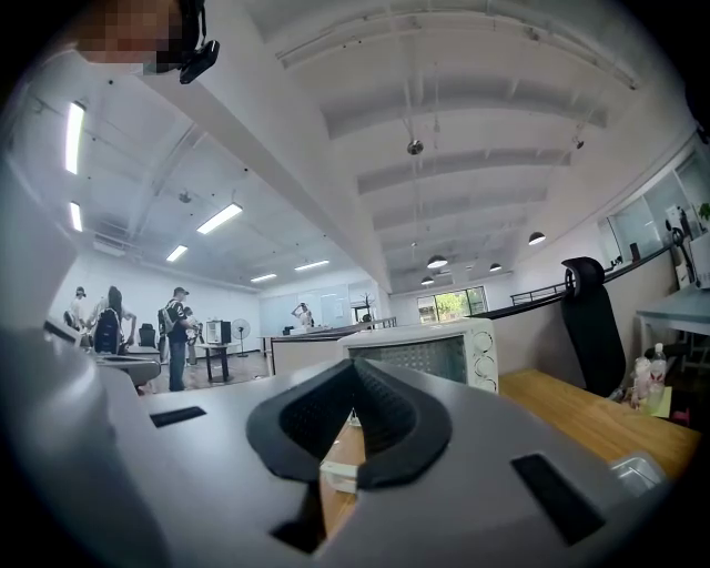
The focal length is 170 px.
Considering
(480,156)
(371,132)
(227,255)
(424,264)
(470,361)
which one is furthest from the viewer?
(424,264)

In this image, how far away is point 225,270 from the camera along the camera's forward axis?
516.4cm

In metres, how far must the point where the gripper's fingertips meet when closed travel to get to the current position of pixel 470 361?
0.40

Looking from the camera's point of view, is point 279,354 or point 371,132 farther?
point 371,132

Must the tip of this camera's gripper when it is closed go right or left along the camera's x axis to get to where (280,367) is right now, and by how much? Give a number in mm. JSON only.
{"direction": "left", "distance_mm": 409}

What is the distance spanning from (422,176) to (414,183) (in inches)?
10.01

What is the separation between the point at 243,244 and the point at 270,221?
1.50 metres

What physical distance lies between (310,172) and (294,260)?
4851mm

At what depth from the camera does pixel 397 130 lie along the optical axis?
2.01 meters

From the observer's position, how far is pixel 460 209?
3.76m

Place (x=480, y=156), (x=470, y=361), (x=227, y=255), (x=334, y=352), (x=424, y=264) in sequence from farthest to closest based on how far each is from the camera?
(x=424, y=264)
(x=227, y=255)
(x=480, y=156)
(x=334, y=352)
(x=470, y=361)

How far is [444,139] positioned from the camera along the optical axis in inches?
84.13

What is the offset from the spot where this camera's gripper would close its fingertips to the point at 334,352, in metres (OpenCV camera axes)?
(-0.093, 0.288, 0.627)

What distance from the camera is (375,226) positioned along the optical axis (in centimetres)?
436.2

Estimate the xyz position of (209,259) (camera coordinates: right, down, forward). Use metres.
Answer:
(-4.984, -0.656, 4.594)

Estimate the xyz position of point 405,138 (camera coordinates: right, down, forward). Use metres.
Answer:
(0.785, -2.239, 2.156)

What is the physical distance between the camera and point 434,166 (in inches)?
104.54

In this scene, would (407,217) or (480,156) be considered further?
(407,217)

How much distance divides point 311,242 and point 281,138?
163.69 inches

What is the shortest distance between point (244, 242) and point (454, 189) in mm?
5708

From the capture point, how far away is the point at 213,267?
187.76 inches

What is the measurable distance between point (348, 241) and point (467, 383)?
84.41 inches

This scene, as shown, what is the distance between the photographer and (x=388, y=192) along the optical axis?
11.050 feet

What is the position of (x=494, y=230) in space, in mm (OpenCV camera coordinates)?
(4491, -1570, 4443)

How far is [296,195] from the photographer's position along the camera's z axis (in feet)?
4.28

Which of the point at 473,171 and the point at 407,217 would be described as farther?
the point at 407,217

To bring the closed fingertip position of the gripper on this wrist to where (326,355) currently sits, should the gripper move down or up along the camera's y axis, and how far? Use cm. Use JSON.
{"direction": "down", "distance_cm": 31.0}
